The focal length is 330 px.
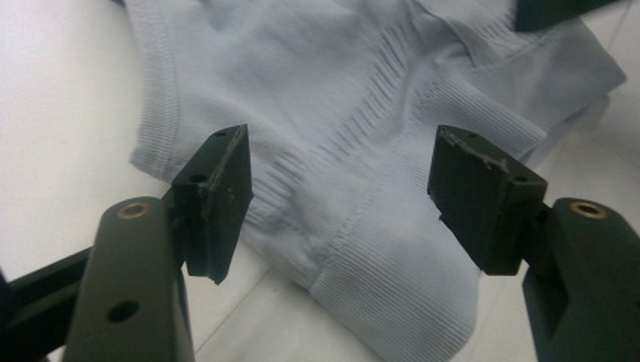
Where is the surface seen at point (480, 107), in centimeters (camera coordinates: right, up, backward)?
(8.9, 4.0, -18.0)

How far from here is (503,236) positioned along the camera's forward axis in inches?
3.26

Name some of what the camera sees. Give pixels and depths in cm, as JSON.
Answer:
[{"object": "ribbed hem", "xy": [393, 287], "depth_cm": 13.5}]

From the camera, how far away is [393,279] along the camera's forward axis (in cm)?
13.5

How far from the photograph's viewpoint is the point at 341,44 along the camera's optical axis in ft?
0.571

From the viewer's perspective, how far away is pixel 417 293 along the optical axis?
134mm

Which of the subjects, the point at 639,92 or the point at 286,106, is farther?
the point at 639,92

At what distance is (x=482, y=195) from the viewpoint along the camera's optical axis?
0.287 ft

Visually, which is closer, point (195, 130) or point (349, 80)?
point (195, 130)

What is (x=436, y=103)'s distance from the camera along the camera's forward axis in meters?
0.184

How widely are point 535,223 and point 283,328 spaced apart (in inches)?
4.09

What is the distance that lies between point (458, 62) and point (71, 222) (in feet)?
0.699

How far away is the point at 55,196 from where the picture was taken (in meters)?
0.151

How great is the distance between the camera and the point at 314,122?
166 mm

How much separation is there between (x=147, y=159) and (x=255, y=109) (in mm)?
54

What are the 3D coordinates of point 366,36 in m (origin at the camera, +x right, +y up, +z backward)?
(0.025, 0.078, -0.178)

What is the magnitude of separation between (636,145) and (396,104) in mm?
183

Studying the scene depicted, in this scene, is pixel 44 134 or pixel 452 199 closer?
pixel 452 199
